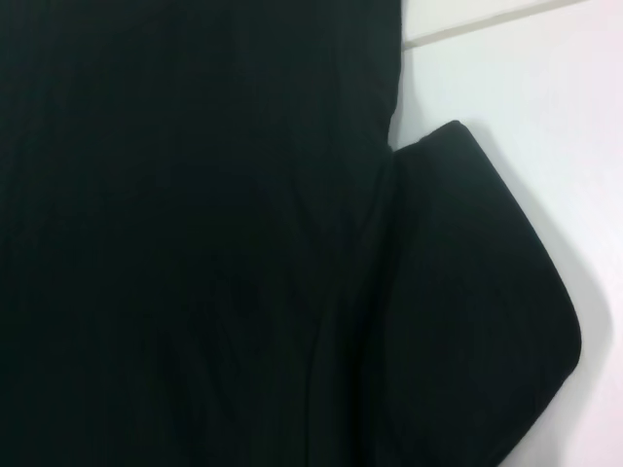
<question>What depth would a depth sensor at the camera report for the point at (82,32)? Report lengths in millimetres.</question>
<answer>409 millimeters</answer>
<question>Which is nearer to the camera, would you say: the point at (277,197) or the point at (521,447)?</question>
<answer>The point at (521,447)</answer>
<question>Which is the more faraway one, the point at (35,54) or the point at (101,409)?</question>
<answer>The point at (35,54)</answer>
